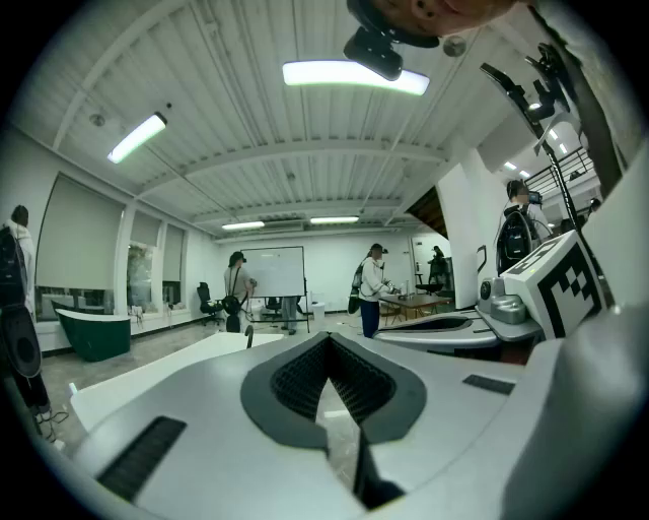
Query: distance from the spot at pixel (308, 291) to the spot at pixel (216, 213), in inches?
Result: 130.5 inches
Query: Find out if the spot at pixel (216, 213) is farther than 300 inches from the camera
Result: no
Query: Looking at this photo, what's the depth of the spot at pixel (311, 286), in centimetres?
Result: 456.0 centimetres
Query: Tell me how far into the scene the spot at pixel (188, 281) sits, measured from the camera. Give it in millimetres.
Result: 3213 millimetres
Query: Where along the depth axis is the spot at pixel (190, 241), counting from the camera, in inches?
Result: 132.6 inches
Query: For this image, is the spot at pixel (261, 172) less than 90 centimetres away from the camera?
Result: no
